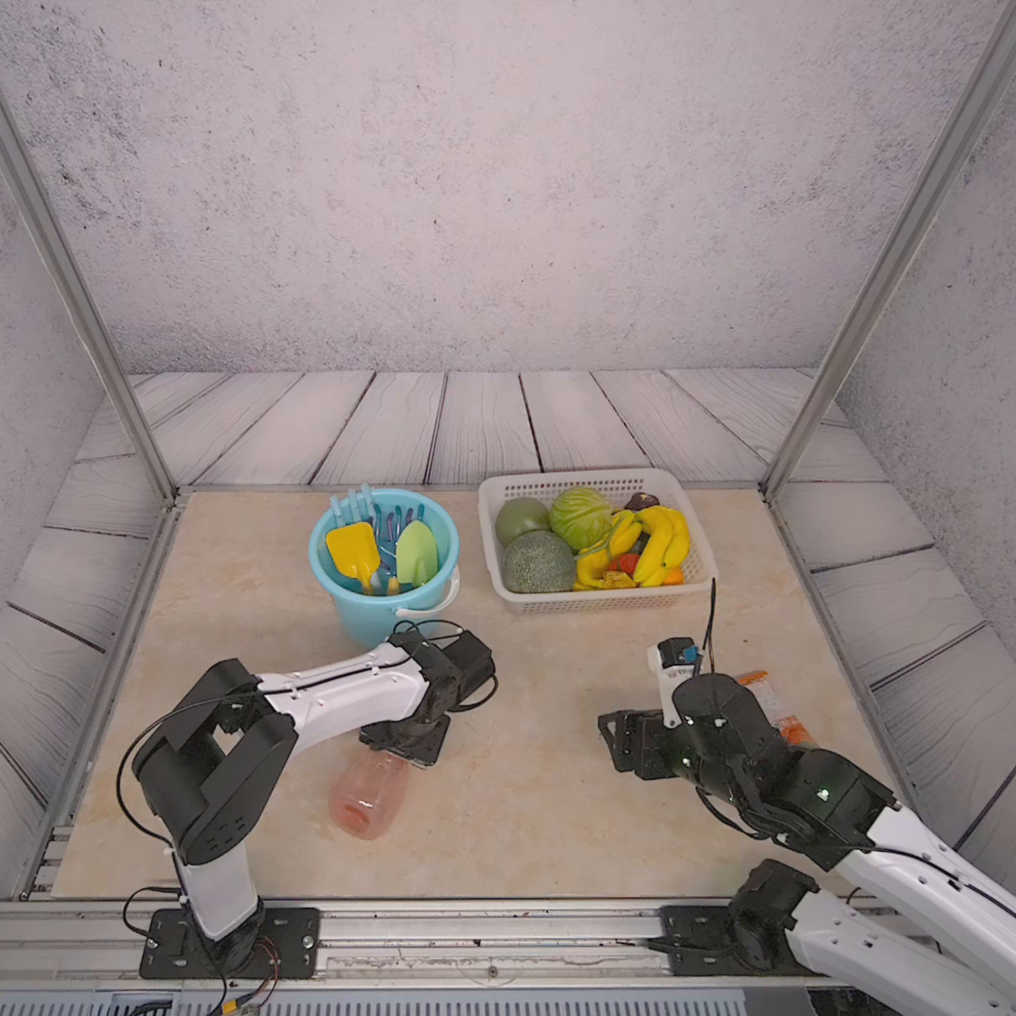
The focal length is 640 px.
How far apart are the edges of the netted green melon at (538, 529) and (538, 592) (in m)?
0.097
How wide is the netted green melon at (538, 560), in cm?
11.0
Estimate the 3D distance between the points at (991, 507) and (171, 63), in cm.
112.5
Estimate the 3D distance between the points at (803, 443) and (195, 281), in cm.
106.6
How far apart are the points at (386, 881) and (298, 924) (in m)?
0.112
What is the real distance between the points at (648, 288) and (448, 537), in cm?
48.7
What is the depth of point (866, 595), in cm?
102.3
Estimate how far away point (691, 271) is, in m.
0.950
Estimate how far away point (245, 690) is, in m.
0.496
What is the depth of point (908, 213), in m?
0.873
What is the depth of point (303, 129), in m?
0.815
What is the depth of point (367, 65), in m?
0.764
